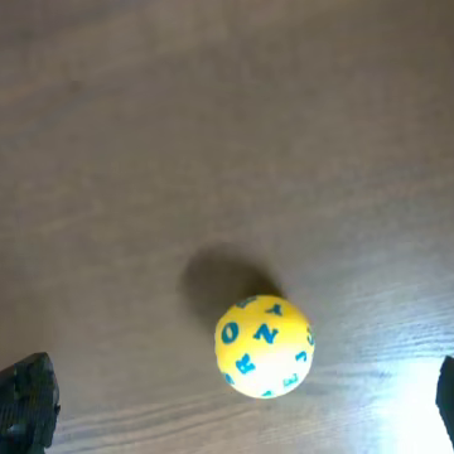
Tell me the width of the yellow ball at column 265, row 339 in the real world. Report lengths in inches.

2.4 inches

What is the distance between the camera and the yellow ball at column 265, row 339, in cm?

24.5 centimetres

